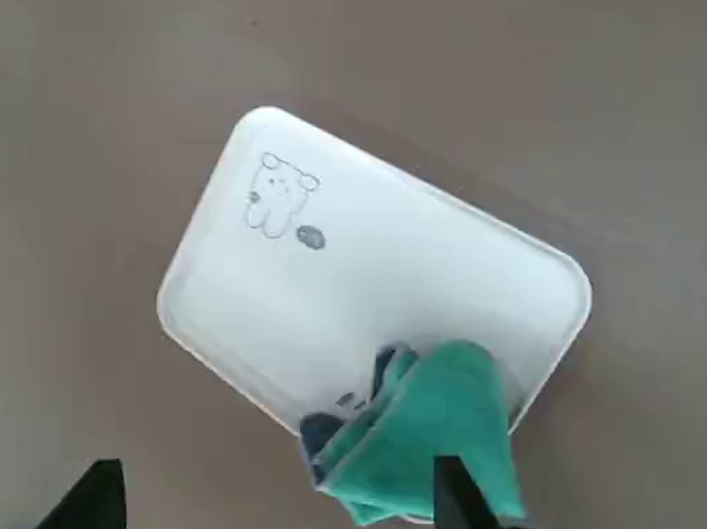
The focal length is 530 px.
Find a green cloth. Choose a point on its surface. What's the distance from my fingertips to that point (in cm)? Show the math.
Where the fingertips would meet: at (283, 460), depth: about 15.6 cm
Green cloth: at (438, 402), depth: about 34.8 cm
Ahead = object depth - fingertip depth = 34.8 - 15.6 = 19.2 cm
Right of the fingertips: about 9.2 cm
Down from the fingertips: about 2.9 cm
Distance = sqrt(ahead^2 + right^2 + down^2) = sqrt(19.2^2 + 9.2^2 + 2.9^2) = 21.5 cm
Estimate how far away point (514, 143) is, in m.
0.36
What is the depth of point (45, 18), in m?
0.56
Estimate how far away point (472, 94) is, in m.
0.38
